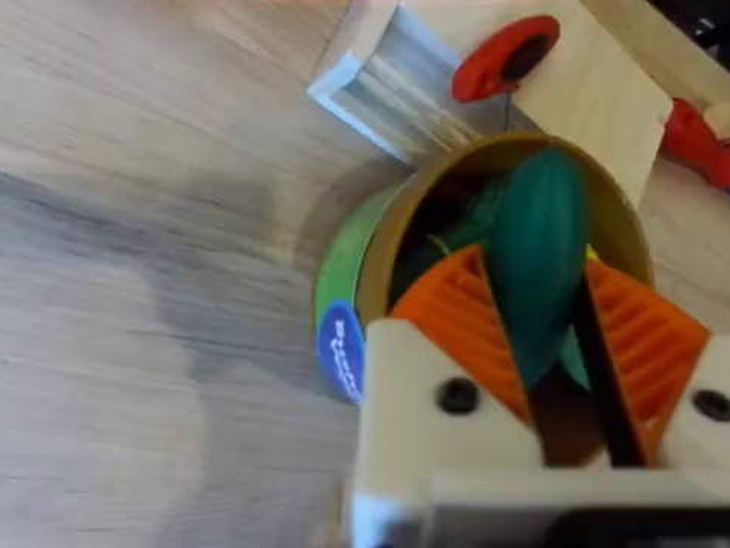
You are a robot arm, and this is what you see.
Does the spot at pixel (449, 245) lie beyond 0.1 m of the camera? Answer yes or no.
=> yes
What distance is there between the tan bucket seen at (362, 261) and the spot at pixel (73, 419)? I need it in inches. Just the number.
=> 5.2
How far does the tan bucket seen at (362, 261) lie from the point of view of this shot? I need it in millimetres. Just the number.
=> 219
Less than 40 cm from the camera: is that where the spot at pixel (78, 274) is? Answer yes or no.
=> yes
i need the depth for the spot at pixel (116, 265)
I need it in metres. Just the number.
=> 0.242
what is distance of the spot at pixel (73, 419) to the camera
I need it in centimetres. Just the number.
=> 22.8
